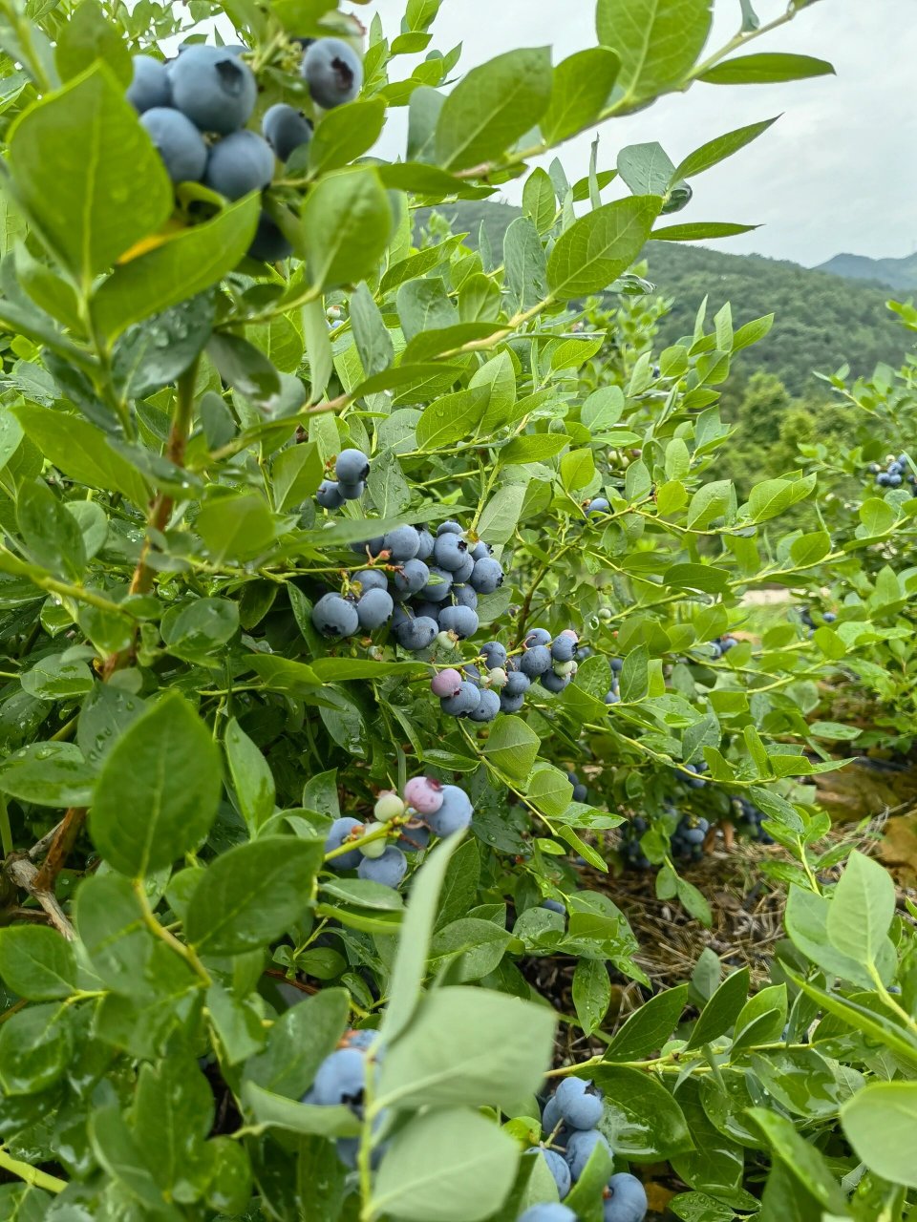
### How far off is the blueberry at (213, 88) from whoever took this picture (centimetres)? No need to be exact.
It's roughly 20 centimetres from the lens.

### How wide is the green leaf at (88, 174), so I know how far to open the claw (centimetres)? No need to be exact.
About 3 centimetres.

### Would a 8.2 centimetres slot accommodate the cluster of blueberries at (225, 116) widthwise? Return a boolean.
true

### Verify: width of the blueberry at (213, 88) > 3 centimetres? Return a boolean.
false

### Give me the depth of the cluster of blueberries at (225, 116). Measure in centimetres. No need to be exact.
Approximately 20 centimetres.

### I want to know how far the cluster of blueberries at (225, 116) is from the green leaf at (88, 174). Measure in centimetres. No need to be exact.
Around 4 centimetres.

